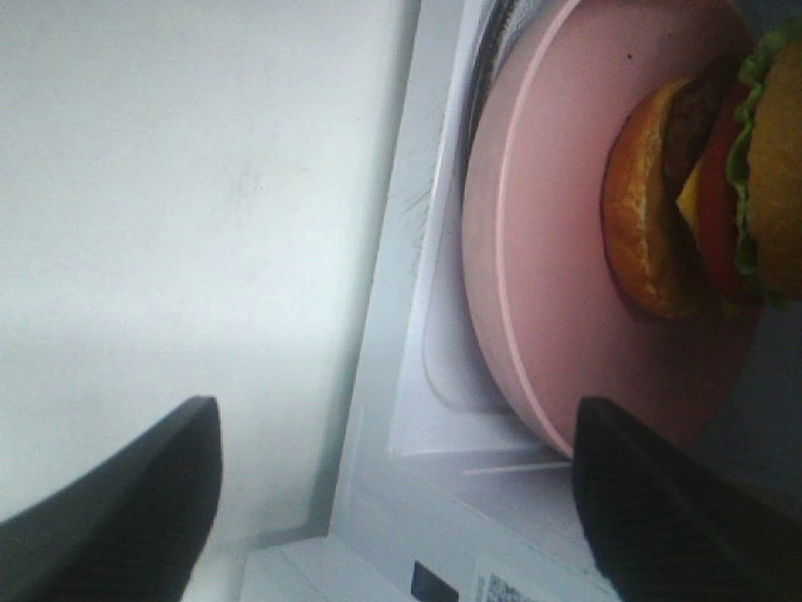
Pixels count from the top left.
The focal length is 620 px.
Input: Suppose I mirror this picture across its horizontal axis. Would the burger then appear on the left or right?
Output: right
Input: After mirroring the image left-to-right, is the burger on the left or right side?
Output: left
